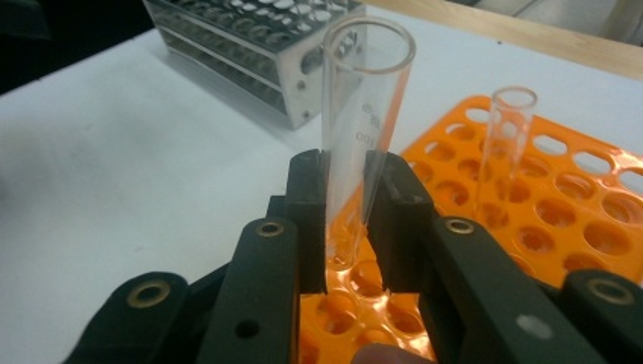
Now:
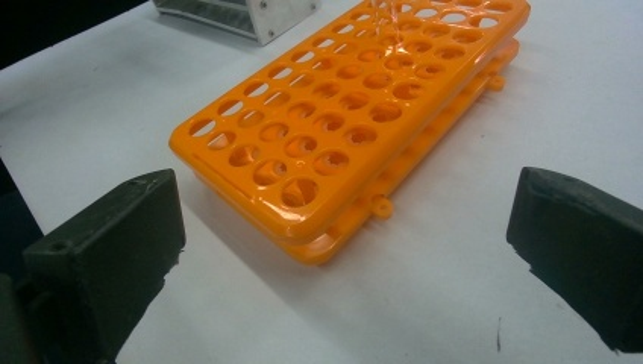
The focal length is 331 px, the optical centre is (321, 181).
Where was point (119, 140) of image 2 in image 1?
[110, 259]
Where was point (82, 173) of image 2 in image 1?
[59, 312]
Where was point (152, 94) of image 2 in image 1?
[155, 185]
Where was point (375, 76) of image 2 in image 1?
hidden
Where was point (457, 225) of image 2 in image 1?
out of view
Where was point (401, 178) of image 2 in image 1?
out of view
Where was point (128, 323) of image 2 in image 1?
on the gripper
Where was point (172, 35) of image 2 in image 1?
[183, 88]
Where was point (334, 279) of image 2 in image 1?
out of view
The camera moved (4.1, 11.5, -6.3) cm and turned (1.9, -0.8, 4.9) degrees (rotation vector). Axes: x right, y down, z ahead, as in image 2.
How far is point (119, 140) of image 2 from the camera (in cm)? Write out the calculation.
Same point in image 1: (110, 259)
Lens distortion: small
With the camera's turn undone = (110, 259) rotated by (-1.9, 0.8, -4.9) degrees = (122, 288)
Parallax in y = 288 - 140 = 148 px
Pixels from centre = 288 - 181 = 107 px
Depth = (focal length · move down - pixels from centre · move ahead) / parallax = (331 · 11.5 - 107 · (-6.3)) / 148 = (3806.5 - (-674.1)) / 148 = 4480.6 / 148 = 30.3 cm
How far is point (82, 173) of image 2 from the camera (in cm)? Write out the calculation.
Same point in image 1: (59, 312)
Lens distortion: small
With the camera's turn undone = (59, 312) rotated by (-1.9, 0.8, -4.9) degrees = (75, 345)
Parallax in y = 345 - 173 = 172 px
Pixels from centre = 345 - 181 = 164 px
Depth = (focal length · move down - pixels from centre · move ahead) / parallax = (331 · 11.5 - 164 · (-6.3)) / 172 = (3806.5 - (-1033.2)) / 172 = 4839.7 / 172 = 28.1 cm
